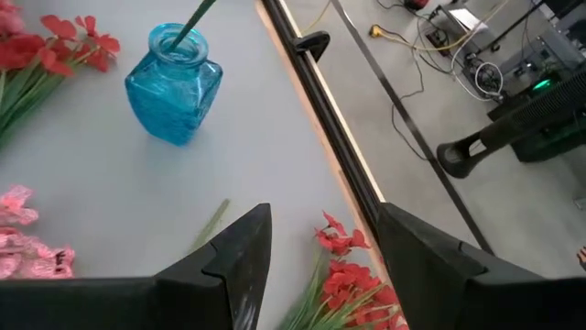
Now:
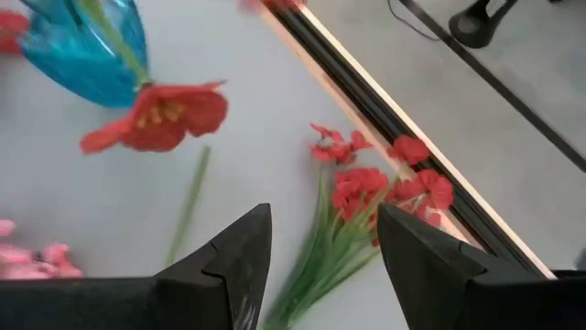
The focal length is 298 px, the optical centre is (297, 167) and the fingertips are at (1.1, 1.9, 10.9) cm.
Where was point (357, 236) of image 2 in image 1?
[336, 326]
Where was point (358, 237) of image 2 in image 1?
[337, 327]
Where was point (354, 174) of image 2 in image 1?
[349, 269]
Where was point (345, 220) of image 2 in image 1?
[331, 308]
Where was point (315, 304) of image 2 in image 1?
out of view
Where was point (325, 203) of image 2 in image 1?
[315, 284]
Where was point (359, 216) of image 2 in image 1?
[344, 308]
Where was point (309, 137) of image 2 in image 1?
[316, 222]
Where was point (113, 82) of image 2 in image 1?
[178, 125]
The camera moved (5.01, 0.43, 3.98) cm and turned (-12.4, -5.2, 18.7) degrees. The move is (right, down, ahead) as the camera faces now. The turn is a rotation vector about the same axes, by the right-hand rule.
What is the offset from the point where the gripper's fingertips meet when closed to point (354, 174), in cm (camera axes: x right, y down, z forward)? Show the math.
Match in image 1: (349, 269)
Lens distortion: small
Without the rotation = (349, 269) rotated by (12.4, 5.2, -18.7) degrees = (394, 178)
Shift in x = 394 - 354 = 40 px
Pixels from centre = 394 - 297 = 97 px
Depth = (focal length * move right - pixels from centre * move ahead) / shift = (298 * 5.01 - 97 * 3.98) / 40 = (1492.98 - 386.06) / 40 = 1106.92 / 40 = 27.7 cm
Right of the camera = (x - centre x) * depth / focal length = (354 - 297) * 27.7 / 298 = 5.3 cm
Down from the camera = (y - centre y) * depth / focal length = (174 - 167) * 27.7 / 298 = 0.7 cm
From the fingertips = (right, down, depth) - fingertips = (5.3, 0.7, 27.7) - (1.1, 1.9, 10.9) = (4.2, -1.2, 16.8) cm
Between the fingers? no
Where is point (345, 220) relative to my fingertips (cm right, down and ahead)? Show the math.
Match in image 1: (331, 308)
Lens distortion: small
Without the rotation = (331, 308) rotated by (12.4, 5.2, -18.7) degrees = (387, 217)
Shift in x = 387 - 345 = 42 px
Pixels from centre = 387 - 297 = 90 px
Depth = (focal length * move right - pixels from centre * move ahead) / shift = (298 * 5.01 - 90 * 3.98) / 42 = (1492.98 - 358.2) / 42 = 1134.78 / 42 = 27.0 cm
Right of the camera = (x - centre x) * depth / focal length = (345 - 297) * 27.0 / 298 = 4.3 cm
Down from the camera = (y - centre y) * depth / focal length = (220 - 167) * 27.0 / 298 = 4.8 cm
From the fingertips = (right, down, depth) - fingertips = (4.3, 4.8, 27.0) - (1.1, 1.9, 10.9) = (3.2, 2.9, 16.1) cm
Between the fingers? no
